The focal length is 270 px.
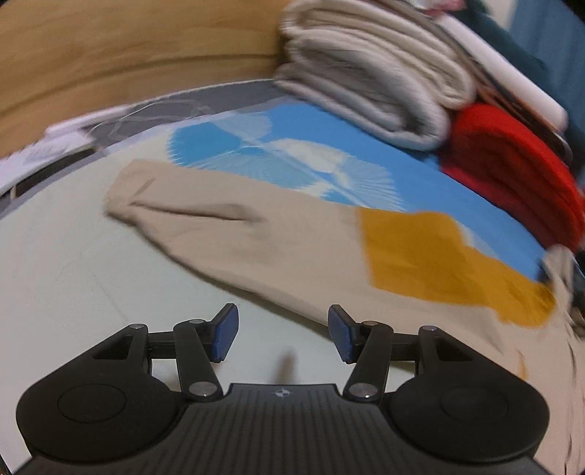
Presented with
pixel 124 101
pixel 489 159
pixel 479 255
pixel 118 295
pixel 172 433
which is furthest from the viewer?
pixel 489 159

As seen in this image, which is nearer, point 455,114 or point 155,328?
point 155,328

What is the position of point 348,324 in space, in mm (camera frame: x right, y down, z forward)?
(27, 34, 110)

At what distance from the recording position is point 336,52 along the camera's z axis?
613 mm

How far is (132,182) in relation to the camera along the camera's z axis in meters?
0.299

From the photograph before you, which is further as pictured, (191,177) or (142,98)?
(142,98)

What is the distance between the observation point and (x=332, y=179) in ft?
1.419

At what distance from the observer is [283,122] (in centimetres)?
55.4

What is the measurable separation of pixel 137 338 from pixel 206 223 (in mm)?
212

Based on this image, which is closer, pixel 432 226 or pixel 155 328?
pixel 155 328

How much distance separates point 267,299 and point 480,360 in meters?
0.203

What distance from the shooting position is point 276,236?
290 mm

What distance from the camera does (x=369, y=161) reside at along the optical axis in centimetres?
51.7

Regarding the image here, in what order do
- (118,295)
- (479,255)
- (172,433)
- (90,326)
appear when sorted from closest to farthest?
(172,433)
(90,326)
(118,295)
(479,255)

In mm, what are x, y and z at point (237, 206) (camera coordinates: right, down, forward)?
(-52, -42, 292)

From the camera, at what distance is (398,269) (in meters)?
0.305

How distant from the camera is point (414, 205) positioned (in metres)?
0.442

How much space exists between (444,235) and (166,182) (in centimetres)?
36.2

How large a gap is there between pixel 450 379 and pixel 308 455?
4.4 cm

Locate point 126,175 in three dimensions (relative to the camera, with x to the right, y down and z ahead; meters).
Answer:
(-0.209, -0.092, 0.304)

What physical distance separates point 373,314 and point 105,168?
41.2 cm

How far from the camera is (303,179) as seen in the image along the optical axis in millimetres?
411

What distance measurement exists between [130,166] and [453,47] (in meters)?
0.837
